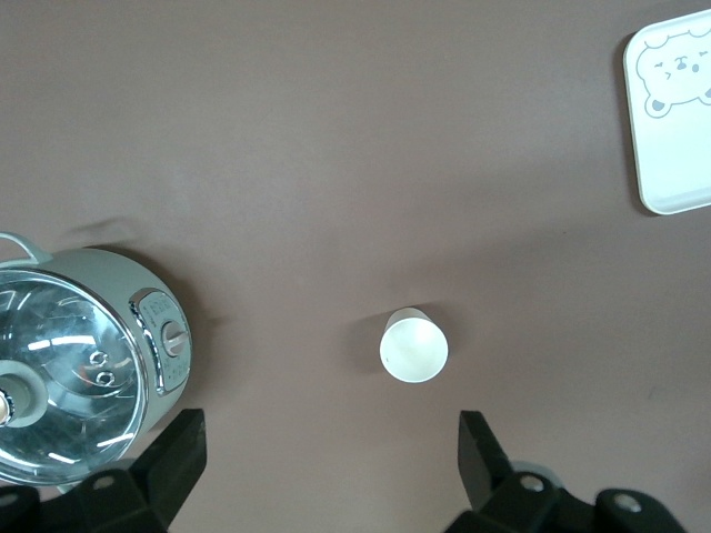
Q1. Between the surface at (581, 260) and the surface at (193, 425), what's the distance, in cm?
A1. Close to 53.5 cm.

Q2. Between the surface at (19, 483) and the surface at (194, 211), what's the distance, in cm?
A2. Close to 37.1 cm.

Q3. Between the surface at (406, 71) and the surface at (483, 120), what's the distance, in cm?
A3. Close to 11.0 cm.

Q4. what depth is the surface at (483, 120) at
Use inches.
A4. I'd estimate 20.5 in.

